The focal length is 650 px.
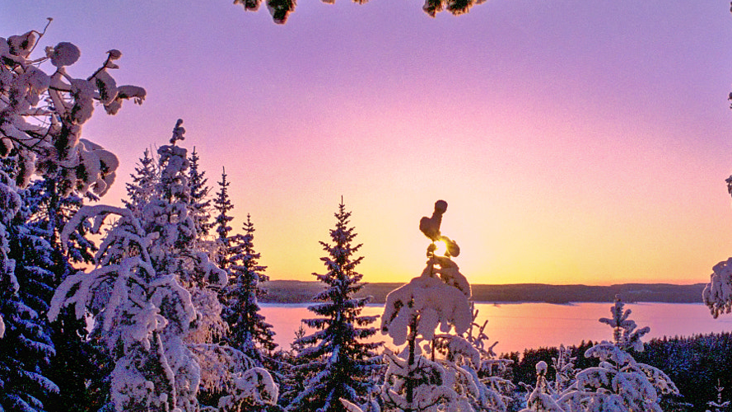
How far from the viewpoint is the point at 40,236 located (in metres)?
21.7

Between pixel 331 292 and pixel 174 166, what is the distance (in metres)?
7.95

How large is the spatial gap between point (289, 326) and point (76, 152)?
7278 centimetres

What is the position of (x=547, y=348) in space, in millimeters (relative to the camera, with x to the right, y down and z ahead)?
(16715, 12995, 56950)

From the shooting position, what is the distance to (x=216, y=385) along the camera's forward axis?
53.5ft

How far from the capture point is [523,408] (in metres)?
12.5

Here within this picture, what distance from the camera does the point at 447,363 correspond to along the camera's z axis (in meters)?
6.45

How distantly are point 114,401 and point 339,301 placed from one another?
794cm

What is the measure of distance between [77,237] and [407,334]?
628 inches

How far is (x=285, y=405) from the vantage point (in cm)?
2357

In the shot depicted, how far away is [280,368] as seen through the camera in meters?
25.0

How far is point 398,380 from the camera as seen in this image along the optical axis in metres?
6.28

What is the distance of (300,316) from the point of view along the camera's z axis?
89.6 ft

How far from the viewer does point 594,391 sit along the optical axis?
11897mm

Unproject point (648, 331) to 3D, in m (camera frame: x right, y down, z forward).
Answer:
(5.79, 2.58, 12.34)

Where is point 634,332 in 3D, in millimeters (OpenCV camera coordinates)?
(5551, 2615, 12492)
